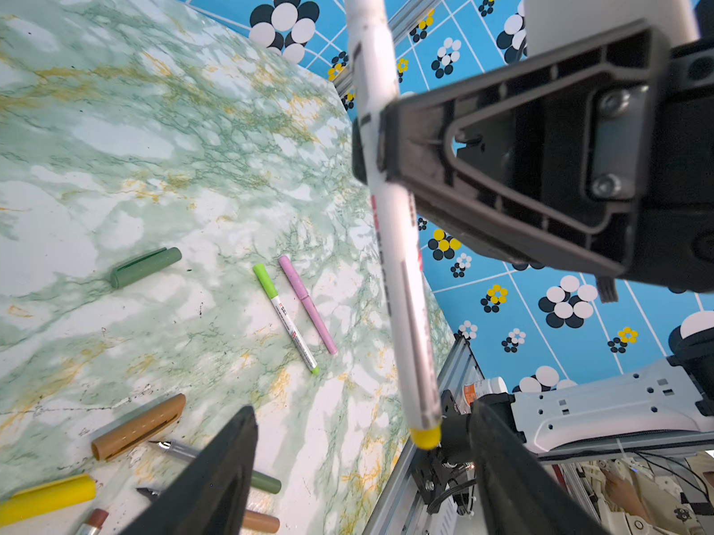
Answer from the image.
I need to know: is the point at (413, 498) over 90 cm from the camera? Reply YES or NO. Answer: NO
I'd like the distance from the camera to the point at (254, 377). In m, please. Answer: 0.313 m
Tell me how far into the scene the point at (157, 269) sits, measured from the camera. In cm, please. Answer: 27.1 cm
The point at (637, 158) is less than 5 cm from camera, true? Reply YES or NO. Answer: NO
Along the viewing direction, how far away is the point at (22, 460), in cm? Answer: 18.8 cm
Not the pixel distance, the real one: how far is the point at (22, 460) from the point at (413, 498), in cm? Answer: 40.5 cm
